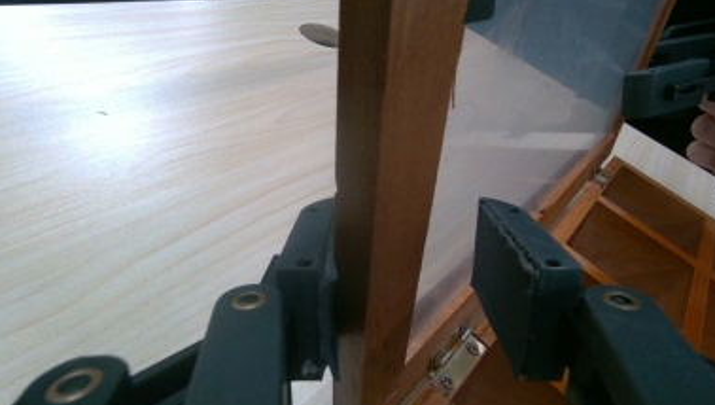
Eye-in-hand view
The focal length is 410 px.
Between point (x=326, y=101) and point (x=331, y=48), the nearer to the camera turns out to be point (x=326, y=101).
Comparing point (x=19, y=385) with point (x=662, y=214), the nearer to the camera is point (x=19, y=385).
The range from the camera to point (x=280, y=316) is 2.5 inches.
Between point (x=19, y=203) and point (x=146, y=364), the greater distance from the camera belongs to point (x=19, y=203).
